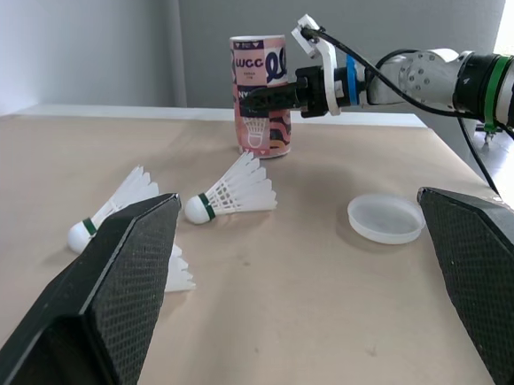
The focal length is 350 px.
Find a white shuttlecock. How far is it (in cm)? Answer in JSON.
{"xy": [138, 188], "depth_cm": 30.3}
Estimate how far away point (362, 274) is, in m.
0.25
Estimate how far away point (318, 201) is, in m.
0.35
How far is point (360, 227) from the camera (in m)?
0.30
